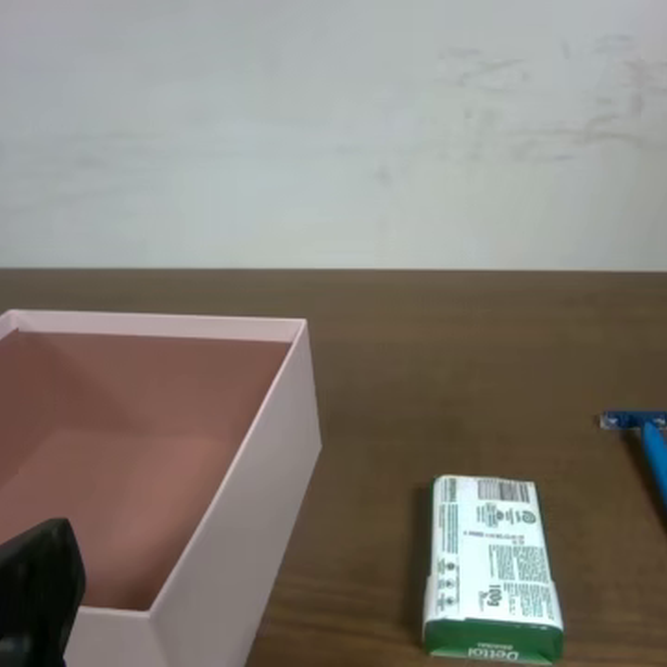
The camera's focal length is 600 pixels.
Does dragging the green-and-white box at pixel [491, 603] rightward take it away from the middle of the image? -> Yes.
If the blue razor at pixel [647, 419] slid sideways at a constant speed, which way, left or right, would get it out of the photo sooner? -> Right.
